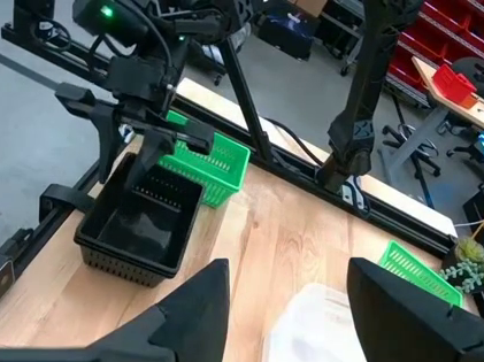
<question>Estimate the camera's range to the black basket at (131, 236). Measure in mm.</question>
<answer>467 mm.</answer>
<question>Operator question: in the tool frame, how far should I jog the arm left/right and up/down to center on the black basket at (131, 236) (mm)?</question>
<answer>Left 161 mm, then down 141 mm.</answer>
